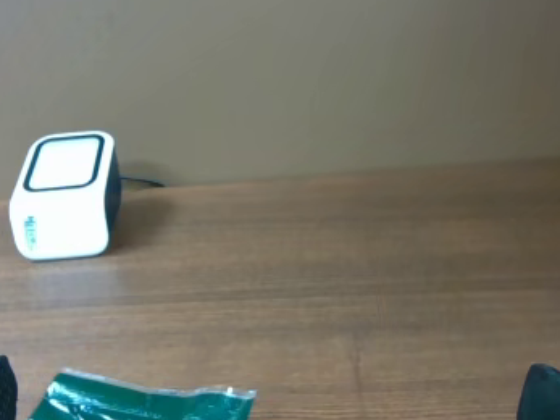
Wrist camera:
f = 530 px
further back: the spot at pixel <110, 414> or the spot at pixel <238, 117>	The spot at pixel <238, 117>.
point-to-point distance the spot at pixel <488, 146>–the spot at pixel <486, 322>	32.4 cm.
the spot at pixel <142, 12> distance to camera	55.7 cm.
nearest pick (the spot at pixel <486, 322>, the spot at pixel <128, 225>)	The spot at pixel <486, 322>.
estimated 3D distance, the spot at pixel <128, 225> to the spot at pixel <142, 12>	23.1 cm.
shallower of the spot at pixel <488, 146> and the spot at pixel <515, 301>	The spot at pixel <515, 301>.
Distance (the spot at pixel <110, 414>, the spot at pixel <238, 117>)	39.2 cm.
